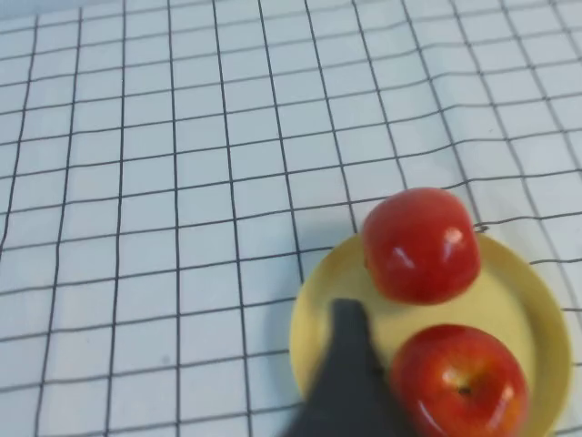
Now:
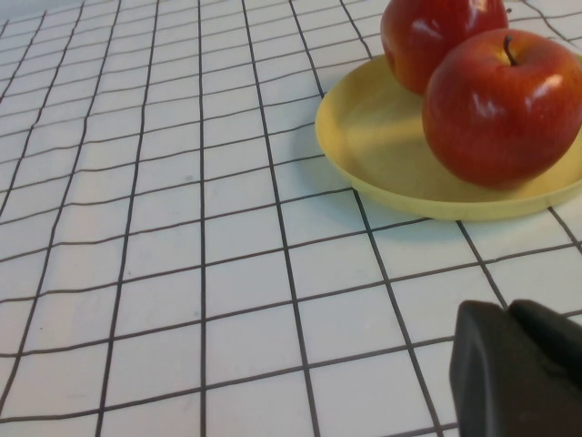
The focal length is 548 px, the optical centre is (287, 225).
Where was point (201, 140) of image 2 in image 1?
[177, 303]
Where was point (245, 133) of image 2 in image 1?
[221, 300]
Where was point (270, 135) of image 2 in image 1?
[245, 307]
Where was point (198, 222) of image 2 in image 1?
[174, 427]
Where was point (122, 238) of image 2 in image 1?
[102, 435]
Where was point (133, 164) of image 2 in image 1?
[109, 328]
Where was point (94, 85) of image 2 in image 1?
[64, 185]
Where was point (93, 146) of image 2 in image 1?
[68, 289]
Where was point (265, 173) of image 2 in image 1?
[238, 367]
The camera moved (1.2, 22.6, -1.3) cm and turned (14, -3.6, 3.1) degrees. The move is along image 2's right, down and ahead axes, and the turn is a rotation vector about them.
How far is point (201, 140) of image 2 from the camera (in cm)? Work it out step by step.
Match in image 1: (177, 303)
Lens distortion: small
Without the rotation = (177, 303) rotated by (-14, 3.6, -3.1) degrees = (215, 451)
Shift in y = 451 − 140 = 311 px
Pixels from centre = 451 − 225 = 226 px
Depth = (focal length × move down − pixels from centre × move ahead) ÷ shift = (548 × 22.6 − 226 × (-1.3)) ÷ 311 = (12384.8 − (-293.8)) ÷ 311 = 12678.6 ÷ 311 = 40.8 cm
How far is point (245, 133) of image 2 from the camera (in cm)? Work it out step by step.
Match in image 1: (221, 300)
Lens distortion: small
Without the rotation = (221, 300) rotated by (-14, 3.6, -3.1) degrees = (261, 446)
Shift in y = 446 − 133 = 313 px
Pixels from centre = 446 − 225 = 221 px
Depth = (focal length × move down − pixels from centre × move ahead) ÷ shift = (548 × 22.6 − 221 × (-1.3)) ÷ 313 = (12384.8 − (-287.3)) ÷ 313 = 12672.1 ÷ 313 = 40.5 cm
